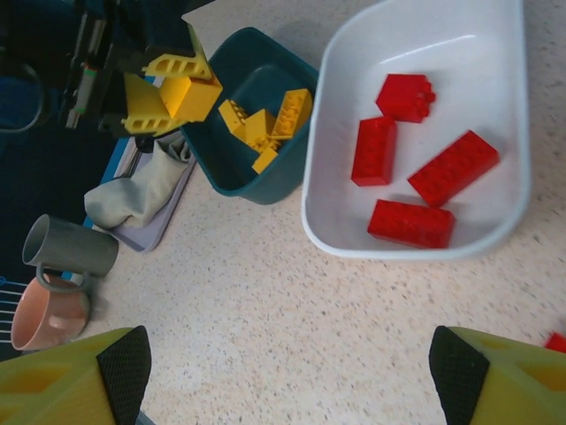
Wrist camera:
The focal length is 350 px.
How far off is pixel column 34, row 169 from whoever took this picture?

667 mm.

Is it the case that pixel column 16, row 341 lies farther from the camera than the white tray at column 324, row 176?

Yep.

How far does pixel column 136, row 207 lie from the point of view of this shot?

532 mm.

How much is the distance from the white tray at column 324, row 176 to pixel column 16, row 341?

561 mm.

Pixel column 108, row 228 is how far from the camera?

605 mm.

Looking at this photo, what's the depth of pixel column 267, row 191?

373 mm.

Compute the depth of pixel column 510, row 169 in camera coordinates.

269 mm.

